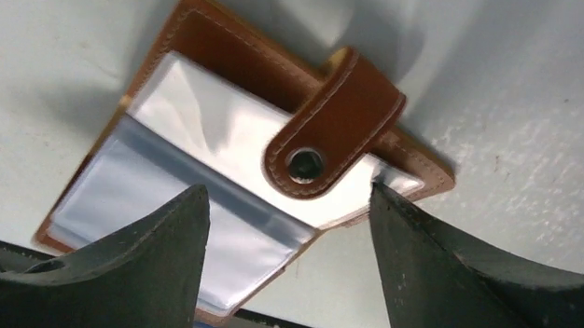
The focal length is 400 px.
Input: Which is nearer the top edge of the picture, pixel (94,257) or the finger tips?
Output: The finger tips are closer to the top edge than pixel (94,257).
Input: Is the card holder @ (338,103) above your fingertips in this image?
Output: Yes.
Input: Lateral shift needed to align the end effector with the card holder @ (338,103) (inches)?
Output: For the card holder @ (338,103): 0.5 in right.
